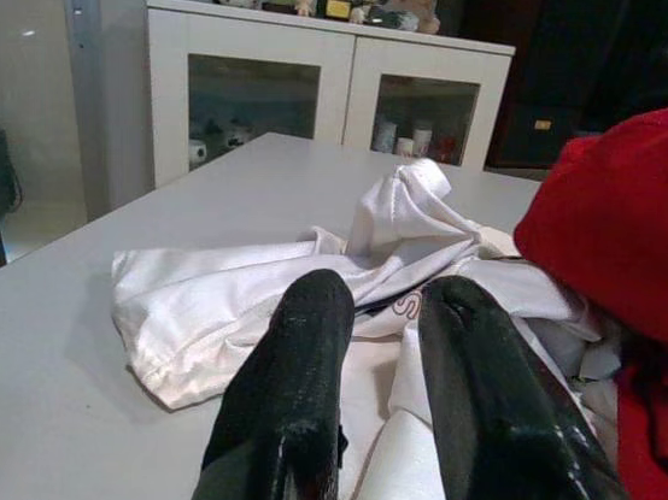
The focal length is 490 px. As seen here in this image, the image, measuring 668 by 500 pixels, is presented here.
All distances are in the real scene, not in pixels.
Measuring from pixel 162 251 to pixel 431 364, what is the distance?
25.5 centimetres

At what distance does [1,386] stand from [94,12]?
45.31 inches

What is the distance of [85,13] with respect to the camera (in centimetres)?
113.0

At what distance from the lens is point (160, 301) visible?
0.251 metres

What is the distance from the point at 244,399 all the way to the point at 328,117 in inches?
38.54

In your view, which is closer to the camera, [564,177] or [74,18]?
[564,177]

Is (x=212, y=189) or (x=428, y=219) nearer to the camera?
(x=428, y=219)

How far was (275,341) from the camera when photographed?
74 millimetres

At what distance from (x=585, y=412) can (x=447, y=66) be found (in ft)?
3.075

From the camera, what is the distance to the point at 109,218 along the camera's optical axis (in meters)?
0.402

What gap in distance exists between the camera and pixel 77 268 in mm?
322

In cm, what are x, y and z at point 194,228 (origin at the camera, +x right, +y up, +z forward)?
(-11.6, 1.8, 41.1)

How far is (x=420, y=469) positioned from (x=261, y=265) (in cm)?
15.2

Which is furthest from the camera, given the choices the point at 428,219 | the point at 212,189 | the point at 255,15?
the point at 255,15

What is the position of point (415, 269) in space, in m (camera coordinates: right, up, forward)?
(0.049, -0.012, 0.299)

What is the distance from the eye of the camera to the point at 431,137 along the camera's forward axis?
1.203 metres

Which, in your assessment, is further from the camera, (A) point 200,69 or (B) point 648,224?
(A) point 200,69

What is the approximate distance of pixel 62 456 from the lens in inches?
7.57

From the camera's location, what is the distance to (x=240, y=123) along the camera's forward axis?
98.0cm

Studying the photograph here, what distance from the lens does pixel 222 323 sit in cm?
25.1

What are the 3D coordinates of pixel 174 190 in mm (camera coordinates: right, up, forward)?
(-159, 58, 491)

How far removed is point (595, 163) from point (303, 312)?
0.722 ft

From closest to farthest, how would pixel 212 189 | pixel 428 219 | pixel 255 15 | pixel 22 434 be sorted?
pixel 22 434 < pixel 428 219 < pixel 212 189 < pixel 255 15
